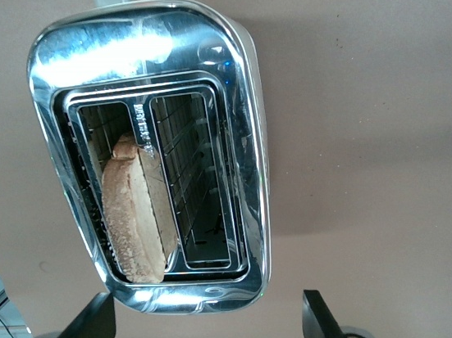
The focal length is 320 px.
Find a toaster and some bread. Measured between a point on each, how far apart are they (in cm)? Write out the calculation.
Toaster: at (159, 73), depth ≈ 19.6 cm
Bread: at (135, 201), depth ≈ 20.2 cm
Gap in the image plane ≈ 8.2 cm
Depth gap = 20.2 − 19.6 = 0.6 cm
Distance = √(gap in the image plane² + depth gap²) = √(8.2² + 0.6²) = 8.2 cm
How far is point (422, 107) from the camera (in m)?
0.366
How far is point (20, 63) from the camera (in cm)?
38.5
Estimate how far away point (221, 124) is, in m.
0.207
